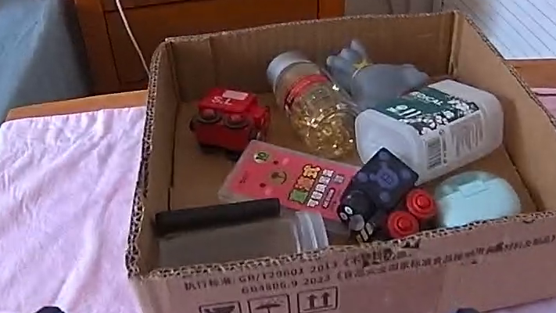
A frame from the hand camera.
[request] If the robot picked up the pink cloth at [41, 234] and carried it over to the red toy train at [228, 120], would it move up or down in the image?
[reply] up
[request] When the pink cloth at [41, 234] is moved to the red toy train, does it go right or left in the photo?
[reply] right
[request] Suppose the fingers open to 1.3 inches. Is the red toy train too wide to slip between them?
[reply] yes
